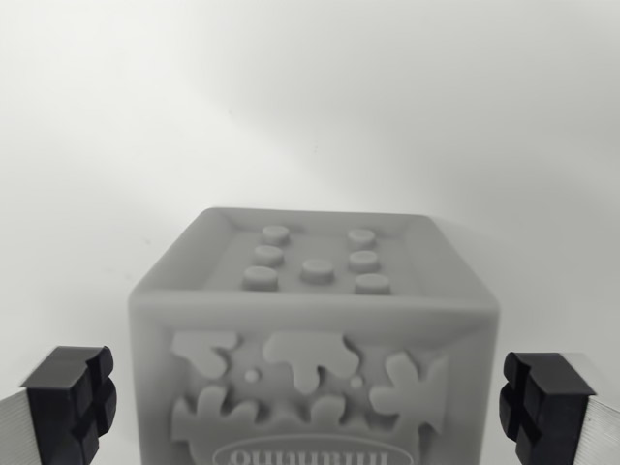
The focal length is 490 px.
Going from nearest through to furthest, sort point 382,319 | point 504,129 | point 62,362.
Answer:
1. point 382,319
2. point 62,362
3. point 504,129

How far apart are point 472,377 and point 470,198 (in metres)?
0.056

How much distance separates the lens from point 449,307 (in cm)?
7.4

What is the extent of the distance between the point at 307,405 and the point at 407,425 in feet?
0.053

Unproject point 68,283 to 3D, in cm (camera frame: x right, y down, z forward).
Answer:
(-6.4, 1.3, 12.7)

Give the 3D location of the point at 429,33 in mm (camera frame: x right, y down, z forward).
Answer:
(25, -45, 110)

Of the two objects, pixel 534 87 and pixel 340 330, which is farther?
pixel 534 87

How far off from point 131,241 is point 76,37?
0.048m

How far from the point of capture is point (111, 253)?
12.5 cm

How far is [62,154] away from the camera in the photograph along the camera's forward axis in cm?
11.7

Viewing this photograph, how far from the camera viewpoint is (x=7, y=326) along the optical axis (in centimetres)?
13.0

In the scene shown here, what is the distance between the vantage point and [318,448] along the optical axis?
80 mm

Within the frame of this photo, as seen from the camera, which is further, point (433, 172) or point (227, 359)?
point (433, 172)

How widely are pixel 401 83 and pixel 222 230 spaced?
2.08 inches

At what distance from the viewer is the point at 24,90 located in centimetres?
11.3

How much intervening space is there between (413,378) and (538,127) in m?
0.072

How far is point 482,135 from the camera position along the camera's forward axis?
0.382 ft

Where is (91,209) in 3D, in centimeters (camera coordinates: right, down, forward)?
(-5.6, -0.6, 12.1)

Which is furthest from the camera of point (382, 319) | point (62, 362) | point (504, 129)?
point (504, 129)

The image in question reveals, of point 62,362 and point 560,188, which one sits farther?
point 560,188

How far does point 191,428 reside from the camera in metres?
0.079

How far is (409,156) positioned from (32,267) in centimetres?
9.8

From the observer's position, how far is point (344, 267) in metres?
0.095
